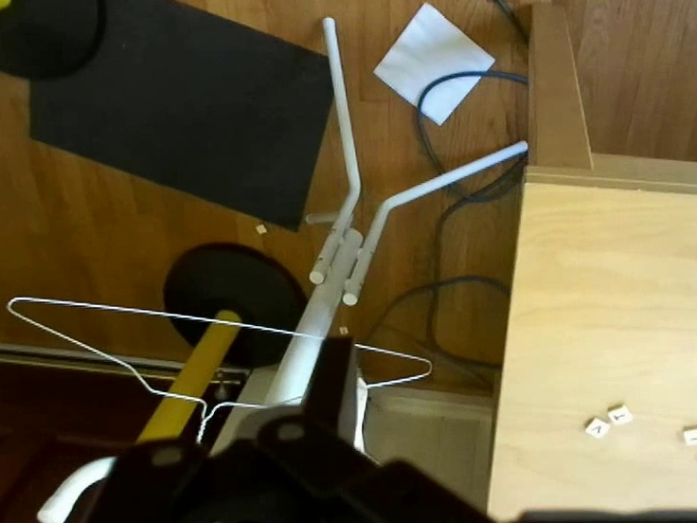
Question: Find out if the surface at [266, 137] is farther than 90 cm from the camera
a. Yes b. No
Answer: a

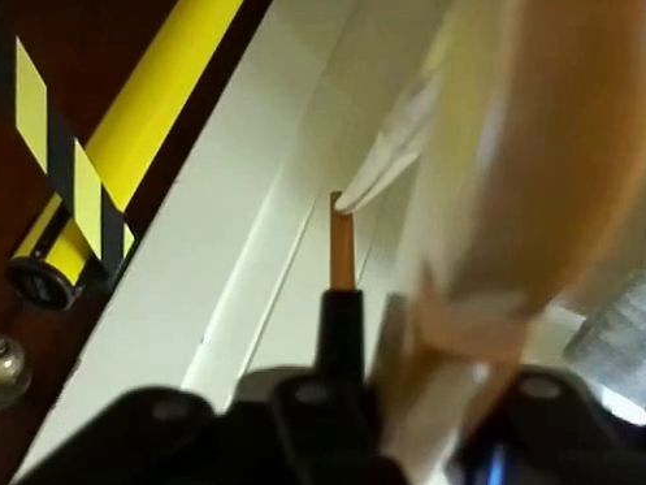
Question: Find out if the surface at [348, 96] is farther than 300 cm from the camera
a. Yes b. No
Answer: b

